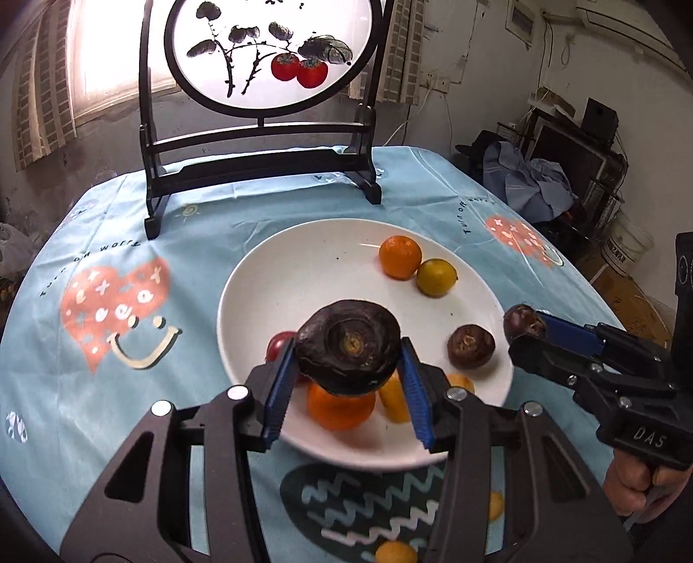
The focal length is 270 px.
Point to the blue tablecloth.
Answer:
[108, 303]

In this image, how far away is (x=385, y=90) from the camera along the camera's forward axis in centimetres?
75.2

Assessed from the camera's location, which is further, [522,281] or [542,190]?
[542,190]

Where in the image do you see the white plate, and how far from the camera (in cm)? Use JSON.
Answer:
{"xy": [303, 277], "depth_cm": 26.3}

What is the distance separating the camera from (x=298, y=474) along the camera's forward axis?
138 millimetres

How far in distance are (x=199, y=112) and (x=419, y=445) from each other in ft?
3.441

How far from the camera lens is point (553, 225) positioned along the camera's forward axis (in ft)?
2.513

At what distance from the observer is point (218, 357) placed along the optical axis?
192 millimetres

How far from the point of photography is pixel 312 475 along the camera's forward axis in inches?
5.47

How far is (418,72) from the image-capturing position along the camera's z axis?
74.9cm

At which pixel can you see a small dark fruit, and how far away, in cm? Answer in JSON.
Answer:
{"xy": [471, 345], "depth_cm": 20.1}

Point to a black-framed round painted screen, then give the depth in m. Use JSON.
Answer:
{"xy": [260, 56], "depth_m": 0.256}

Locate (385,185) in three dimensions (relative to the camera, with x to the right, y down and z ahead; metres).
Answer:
(0.069, -0.160, 0.455)

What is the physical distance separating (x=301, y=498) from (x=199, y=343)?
14.8cm

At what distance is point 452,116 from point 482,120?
20.6 cm

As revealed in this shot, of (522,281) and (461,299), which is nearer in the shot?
(461,299)

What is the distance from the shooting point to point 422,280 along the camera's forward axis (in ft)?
0.858

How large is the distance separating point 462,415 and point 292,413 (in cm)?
12.3

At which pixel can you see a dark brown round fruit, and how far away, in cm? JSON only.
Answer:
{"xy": [349, 347], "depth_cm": 10.6}

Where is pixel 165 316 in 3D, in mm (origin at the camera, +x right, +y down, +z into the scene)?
(-171, 39, 208)

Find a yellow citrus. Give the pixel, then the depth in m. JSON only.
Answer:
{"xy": [436, 276], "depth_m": 0.253}

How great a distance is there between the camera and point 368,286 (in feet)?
0.888

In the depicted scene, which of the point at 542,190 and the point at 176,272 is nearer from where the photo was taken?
the point at 176,272
